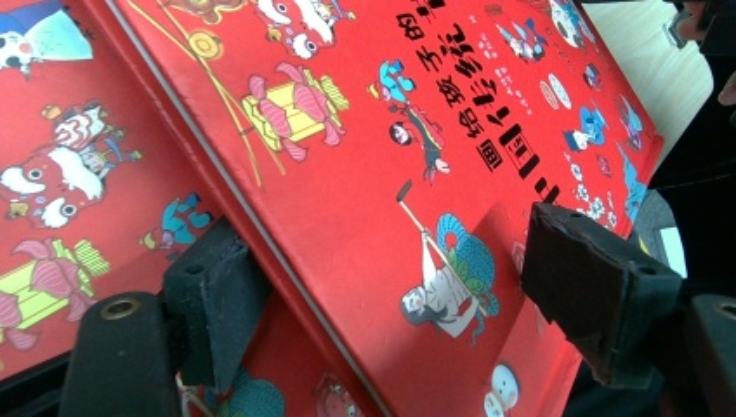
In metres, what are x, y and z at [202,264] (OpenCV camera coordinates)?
(-0.028, 0.010, 0.065)

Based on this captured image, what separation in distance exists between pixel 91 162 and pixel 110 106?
16 millimetres

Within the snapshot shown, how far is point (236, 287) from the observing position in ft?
0.233

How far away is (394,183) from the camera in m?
0.088

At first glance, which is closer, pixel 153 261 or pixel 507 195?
pixel 153 261

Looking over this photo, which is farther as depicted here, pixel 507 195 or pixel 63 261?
pixel 507 195

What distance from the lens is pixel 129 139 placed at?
96 mm

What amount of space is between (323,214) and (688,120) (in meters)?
0.342

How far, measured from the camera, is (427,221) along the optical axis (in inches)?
3.56

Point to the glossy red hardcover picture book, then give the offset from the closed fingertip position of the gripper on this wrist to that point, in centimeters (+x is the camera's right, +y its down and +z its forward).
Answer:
[365,157], offset (-1.0, -1.9, -2.8)

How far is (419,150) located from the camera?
97 millimetres

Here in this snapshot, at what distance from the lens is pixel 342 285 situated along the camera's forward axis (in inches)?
2.83

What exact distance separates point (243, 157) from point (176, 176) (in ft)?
0.130

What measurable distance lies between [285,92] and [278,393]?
2.58 inches

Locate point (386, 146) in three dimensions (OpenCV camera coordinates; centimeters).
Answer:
(0.5, -1.5, 9.1)

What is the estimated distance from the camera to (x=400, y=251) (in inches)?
3.25

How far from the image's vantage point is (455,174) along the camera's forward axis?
0.334 ft

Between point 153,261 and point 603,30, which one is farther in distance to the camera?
point 603,30
